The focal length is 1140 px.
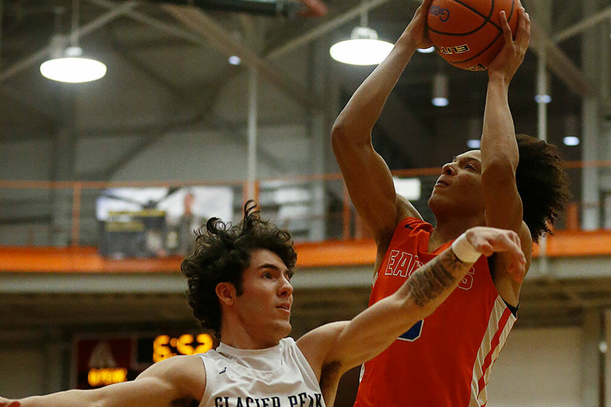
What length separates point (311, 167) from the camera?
66.0 ft

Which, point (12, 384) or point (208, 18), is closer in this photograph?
point (208, 18)

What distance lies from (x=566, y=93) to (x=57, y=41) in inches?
354

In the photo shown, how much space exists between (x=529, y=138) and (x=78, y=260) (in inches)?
501

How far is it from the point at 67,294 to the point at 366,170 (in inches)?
527

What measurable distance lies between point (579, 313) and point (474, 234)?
1490 cm

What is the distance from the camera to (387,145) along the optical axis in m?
20.4

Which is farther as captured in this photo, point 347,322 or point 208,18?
point 208,18

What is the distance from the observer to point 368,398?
14.2 ft

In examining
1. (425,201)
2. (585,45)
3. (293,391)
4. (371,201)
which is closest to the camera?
(293,391)

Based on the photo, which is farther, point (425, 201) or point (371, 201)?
point (425, 201)

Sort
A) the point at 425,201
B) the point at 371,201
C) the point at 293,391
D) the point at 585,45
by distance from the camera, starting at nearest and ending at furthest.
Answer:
the point at 293,391 < the point at 371,201 < the point at 425,201 < the point at 585,45

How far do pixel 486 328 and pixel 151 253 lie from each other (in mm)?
12409

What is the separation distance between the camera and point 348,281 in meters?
15.8

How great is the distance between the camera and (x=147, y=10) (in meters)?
20.6

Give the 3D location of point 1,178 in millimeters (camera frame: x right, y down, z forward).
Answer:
(-5685, -463, 21438)

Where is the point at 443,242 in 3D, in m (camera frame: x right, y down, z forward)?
(0.54, 0.15, 4.46)

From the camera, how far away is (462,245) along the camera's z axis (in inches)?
140

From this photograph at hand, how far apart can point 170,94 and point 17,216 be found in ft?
12.0

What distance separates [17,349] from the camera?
809 inches

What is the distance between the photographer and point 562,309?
1793cm

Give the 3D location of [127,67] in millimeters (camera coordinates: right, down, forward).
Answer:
(-3345, -2568, 21508)

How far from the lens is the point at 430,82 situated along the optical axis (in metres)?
20.7
